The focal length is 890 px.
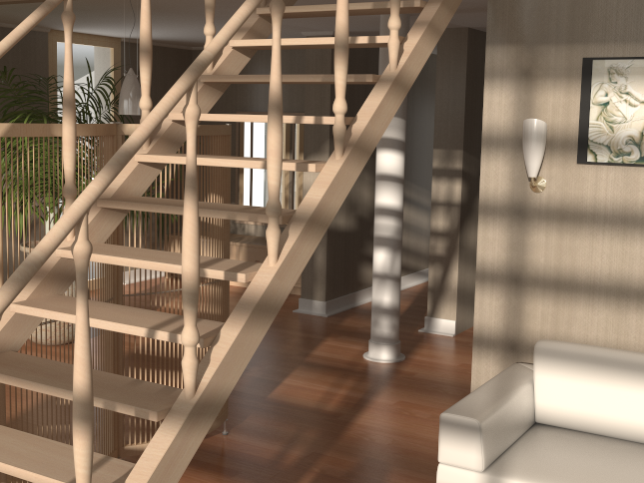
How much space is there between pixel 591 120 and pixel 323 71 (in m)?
3.63

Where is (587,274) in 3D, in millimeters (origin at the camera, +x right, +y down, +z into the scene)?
(1253, 158, 4172)

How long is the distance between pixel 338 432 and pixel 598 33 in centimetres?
244

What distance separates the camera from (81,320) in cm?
219

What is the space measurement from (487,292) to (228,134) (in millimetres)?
1529

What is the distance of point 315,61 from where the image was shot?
741 cm

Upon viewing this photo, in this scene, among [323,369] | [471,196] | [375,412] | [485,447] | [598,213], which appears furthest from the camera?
[471,196]

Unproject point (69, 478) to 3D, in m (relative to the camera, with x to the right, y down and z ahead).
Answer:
(-0.70, 0.66, 2.49)

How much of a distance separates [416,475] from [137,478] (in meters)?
2.11

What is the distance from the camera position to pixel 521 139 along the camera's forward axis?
4.26 m

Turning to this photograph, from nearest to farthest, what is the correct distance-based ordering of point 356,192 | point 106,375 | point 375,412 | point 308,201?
point 106,375 → point 308,201 → point 375,412 → point 356,192

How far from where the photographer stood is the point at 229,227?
459cm

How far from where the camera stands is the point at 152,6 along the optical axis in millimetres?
5892

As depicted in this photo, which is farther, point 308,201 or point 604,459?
point 604,459

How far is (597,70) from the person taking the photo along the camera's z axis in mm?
4031

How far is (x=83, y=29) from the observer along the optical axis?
25.1 ft

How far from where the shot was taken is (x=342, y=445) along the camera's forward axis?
4.62m

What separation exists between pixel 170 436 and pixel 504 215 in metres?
2.36

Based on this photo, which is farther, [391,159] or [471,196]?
[471,196]

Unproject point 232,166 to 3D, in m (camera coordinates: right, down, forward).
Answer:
(-0.34, -0.29, 3.35)

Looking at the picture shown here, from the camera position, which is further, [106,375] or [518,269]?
[518,269]

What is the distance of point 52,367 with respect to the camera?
2.95m

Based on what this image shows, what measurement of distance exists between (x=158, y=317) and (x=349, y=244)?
5.01 meters
